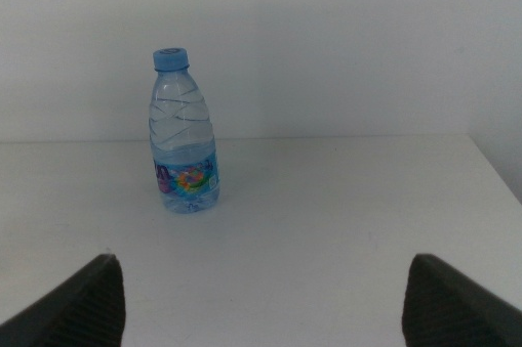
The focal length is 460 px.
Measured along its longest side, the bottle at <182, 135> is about sixteen centimetres.
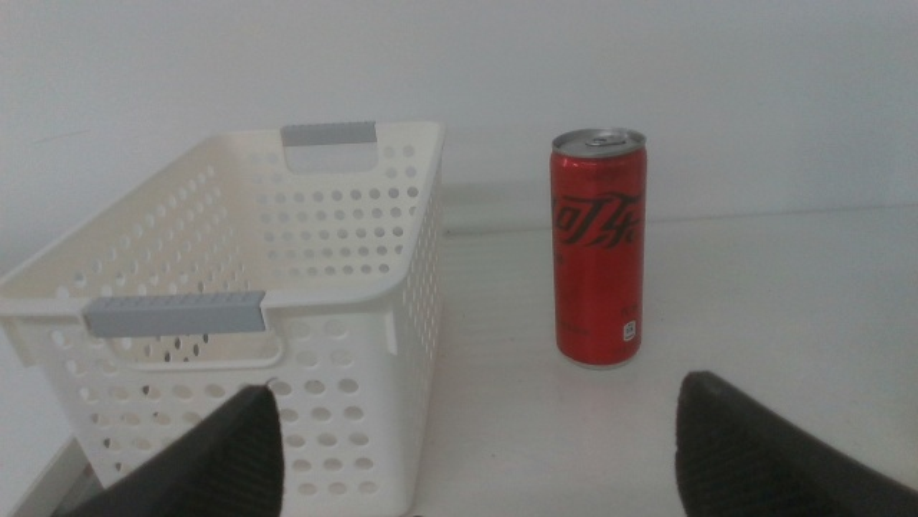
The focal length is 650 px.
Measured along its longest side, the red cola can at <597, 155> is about fifteen centimetres.
